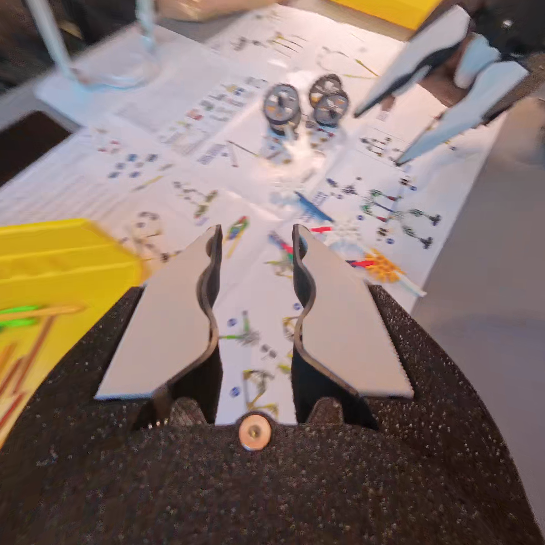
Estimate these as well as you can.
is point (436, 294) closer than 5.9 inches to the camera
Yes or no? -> no
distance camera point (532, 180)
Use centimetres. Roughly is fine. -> 32 centimetres
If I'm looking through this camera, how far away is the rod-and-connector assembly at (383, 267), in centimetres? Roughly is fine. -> 27 centimetres
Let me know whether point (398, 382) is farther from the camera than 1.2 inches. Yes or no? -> yes
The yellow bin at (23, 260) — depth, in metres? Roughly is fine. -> 0.19 metres
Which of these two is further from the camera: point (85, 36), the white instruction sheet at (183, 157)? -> point (85, 36)
